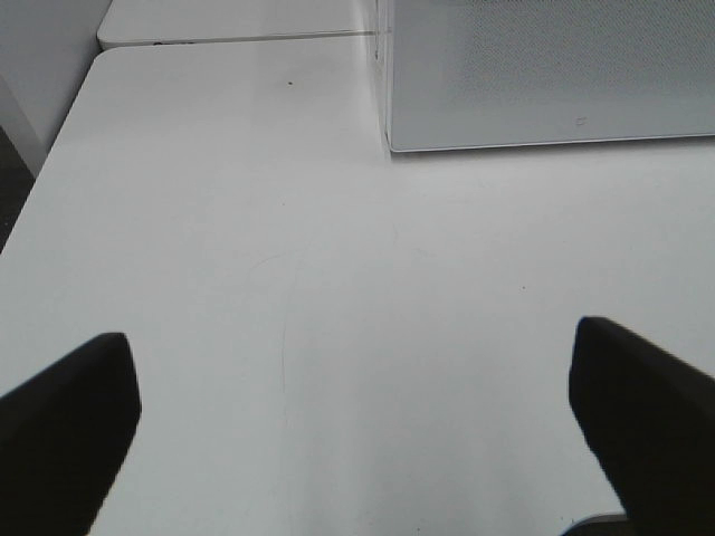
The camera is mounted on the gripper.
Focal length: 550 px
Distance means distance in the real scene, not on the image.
range pixel <588, 212> to pixel <406, 203>: 16.0 cm
range to pixel <588, 212>: 49.0 cm
depth reading for pixel <515, 310>: 42.5 cm
closest between pixel <317, 73> and pixel <666, 377>: Pixel <666, 377>
